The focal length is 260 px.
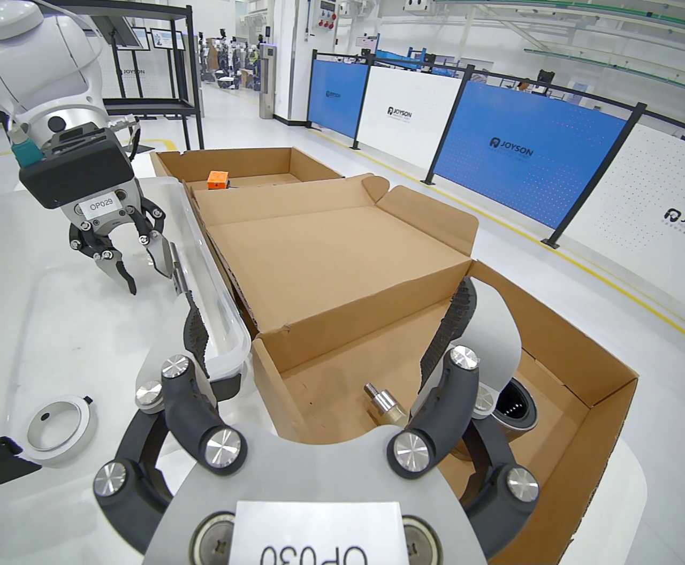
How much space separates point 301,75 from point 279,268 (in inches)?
188.50

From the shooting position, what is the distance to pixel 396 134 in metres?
3.10

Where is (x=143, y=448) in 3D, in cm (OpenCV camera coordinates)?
(-5.1, 4.6, 7.2)

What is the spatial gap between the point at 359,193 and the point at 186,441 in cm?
47.1

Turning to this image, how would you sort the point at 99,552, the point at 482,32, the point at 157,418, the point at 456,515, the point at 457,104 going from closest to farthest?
the point at 456,515
the point at 157,418
the point at 99,552
the point at 457,104
the point at 482,32

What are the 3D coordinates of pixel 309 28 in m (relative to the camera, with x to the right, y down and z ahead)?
(-0.246, -3.670, 3.546)

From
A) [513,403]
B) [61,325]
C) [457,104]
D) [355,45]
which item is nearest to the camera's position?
[513,403]

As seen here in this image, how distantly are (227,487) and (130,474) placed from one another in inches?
1.14

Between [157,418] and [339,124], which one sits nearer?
[157,418]

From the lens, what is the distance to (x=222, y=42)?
412.7cm

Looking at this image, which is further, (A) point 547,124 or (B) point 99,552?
(A) point 547,124

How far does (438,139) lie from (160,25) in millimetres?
4153

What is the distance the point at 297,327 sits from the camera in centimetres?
22.8

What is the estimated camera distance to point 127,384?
0.23m

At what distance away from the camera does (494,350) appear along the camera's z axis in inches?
3.21

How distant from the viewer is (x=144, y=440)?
0.07 m

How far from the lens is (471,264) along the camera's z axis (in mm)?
355

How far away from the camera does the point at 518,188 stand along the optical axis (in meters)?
2.25

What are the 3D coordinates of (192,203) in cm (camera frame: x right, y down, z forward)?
(-15.2, -8.7, 29.2)

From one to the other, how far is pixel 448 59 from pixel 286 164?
4660mm

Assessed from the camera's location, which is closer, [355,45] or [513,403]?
[513,403]

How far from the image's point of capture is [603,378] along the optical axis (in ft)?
0.83

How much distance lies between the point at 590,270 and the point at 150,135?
470.4cm
